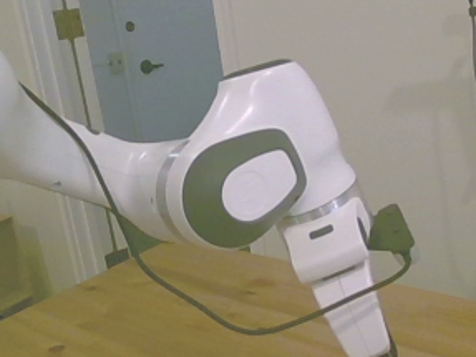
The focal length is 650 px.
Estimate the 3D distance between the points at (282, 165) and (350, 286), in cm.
11.4
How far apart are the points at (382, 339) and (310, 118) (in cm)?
19.3
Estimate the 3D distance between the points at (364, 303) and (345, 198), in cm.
9.4
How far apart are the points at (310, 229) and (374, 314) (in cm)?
9.0
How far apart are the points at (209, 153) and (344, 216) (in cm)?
13.6
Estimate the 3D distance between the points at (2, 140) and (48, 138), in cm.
9.3
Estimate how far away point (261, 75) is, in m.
0.544
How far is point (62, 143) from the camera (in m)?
0.548
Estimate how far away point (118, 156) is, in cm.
58.5
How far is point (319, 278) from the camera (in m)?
0.539
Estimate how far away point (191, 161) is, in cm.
50.7
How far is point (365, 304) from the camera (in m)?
0.533
